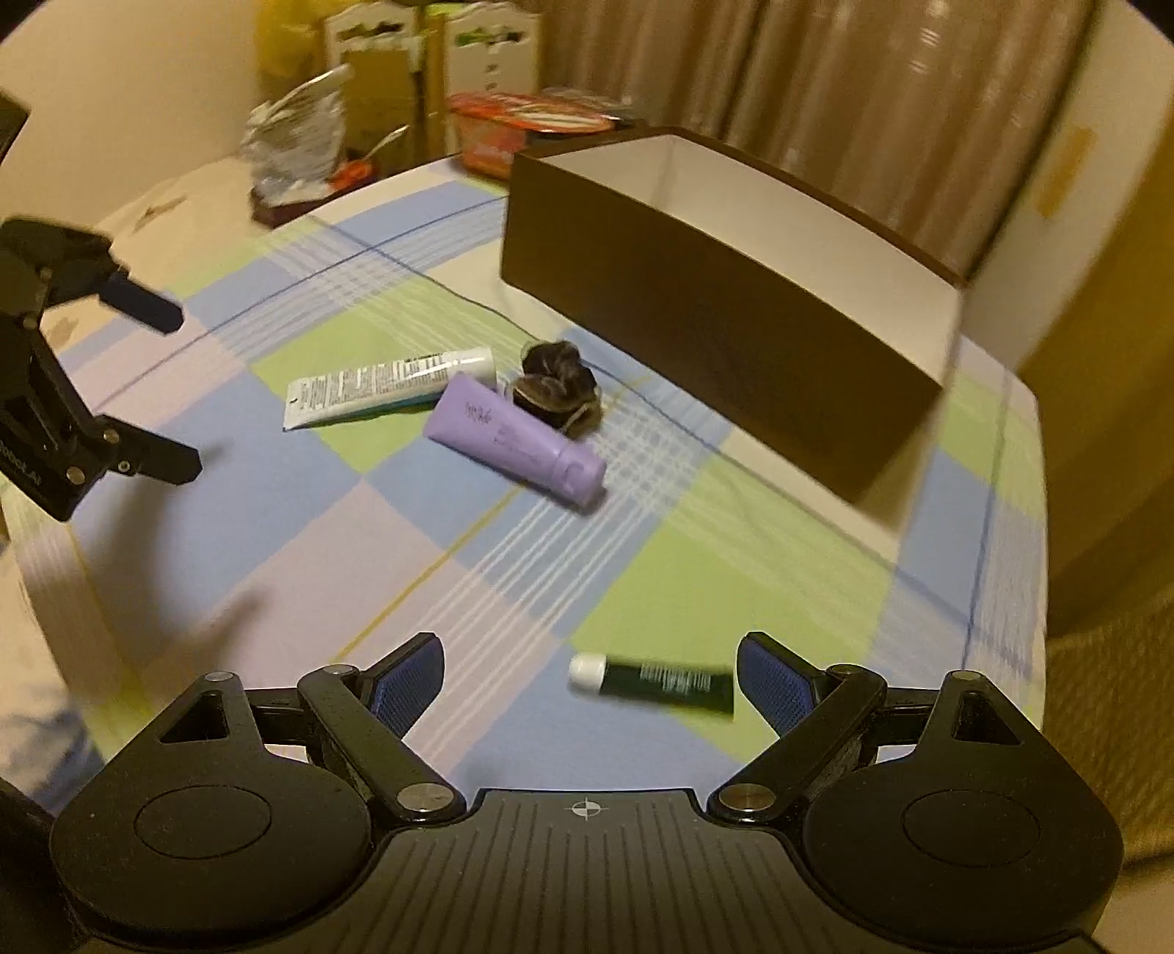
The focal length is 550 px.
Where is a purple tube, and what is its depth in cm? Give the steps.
Position in the image: (475, 422)
Endpoints: (504, 472), (532, 416)
Apparent span = √((532 - 504)² + (472 - 416)²) = 63 px
Physical span ≈ 3.4 cm
Distance from the camera = focal length · physical span / apparent span = 550 · 3.4 / 63 = 29.7 cm
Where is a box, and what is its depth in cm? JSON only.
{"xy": [748, 286], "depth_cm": 30.2}
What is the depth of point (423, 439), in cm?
31.7
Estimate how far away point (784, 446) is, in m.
0.36
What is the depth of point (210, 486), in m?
0.27
